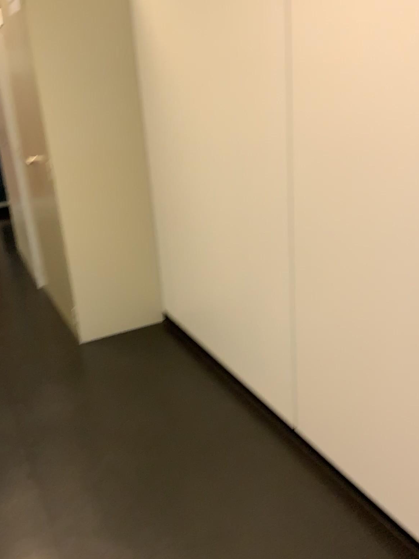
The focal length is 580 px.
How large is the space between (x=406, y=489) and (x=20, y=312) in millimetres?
2645

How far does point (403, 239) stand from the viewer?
4.89 feet

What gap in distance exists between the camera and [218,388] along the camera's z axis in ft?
8.82

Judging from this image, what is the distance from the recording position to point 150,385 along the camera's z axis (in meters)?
2.73

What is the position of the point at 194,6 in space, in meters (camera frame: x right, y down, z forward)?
(-0.06, -1.07, 2.25)

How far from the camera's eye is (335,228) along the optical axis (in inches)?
68.8

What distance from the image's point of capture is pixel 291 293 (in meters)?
2.06

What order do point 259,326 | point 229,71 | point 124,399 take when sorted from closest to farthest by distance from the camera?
1. point 229,71
2. point 259,326
3. point 124,399

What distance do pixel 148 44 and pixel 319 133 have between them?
1.38m

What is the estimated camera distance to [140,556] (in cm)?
179

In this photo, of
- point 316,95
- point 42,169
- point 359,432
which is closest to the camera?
point 316,95

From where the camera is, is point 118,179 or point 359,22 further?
point 118,179

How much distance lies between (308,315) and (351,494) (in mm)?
629

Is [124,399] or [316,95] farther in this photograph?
[124,399]

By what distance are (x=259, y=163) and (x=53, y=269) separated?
182 centimetres

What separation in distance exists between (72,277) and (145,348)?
543 millimetres

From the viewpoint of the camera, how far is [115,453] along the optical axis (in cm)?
227

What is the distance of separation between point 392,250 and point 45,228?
2.49 m

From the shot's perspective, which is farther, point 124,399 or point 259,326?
point 124,399

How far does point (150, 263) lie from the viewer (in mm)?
3295

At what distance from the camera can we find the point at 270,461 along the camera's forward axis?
7.13 feet

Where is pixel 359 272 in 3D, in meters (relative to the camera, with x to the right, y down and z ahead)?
(0.44, -0.02, 1.69)

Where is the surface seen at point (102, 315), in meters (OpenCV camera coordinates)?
(-0.60, 0.20, 3.23)
